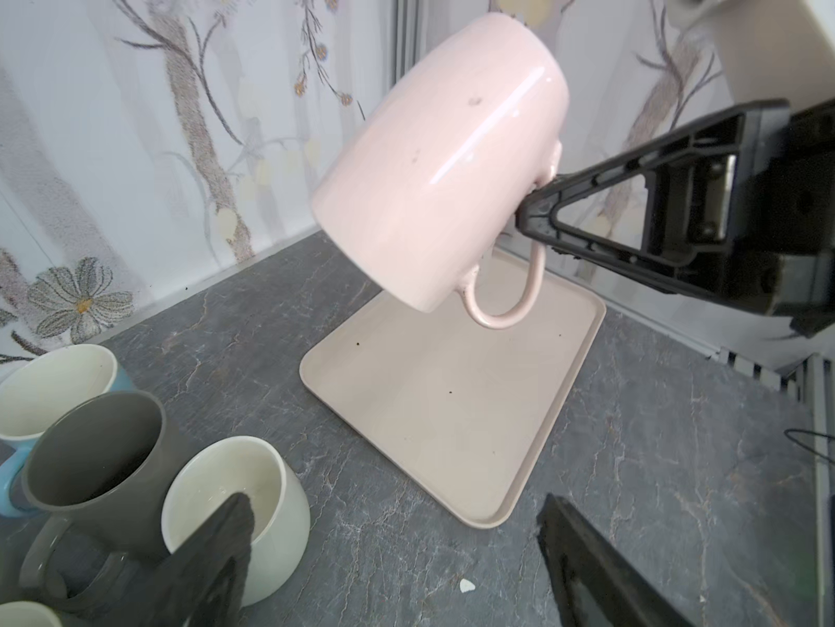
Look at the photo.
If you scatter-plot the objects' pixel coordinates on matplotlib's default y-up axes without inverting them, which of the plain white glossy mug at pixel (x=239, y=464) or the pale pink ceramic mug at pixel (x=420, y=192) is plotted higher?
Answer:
the plain white glossy mug
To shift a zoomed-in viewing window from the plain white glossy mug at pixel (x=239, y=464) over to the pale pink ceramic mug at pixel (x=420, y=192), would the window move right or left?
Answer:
right
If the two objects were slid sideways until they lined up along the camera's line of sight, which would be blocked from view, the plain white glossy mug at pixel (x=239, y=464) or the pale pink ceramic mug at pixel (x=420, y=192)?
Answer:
the plain white glossy mug
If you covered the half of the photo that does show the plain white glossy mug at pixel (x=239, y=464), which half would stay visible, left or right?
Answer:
right
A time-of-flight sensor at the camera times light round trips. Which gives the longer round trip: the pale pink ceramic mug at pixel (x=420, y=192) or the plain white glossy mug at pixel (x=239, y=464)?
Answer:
the plain white glossy mug
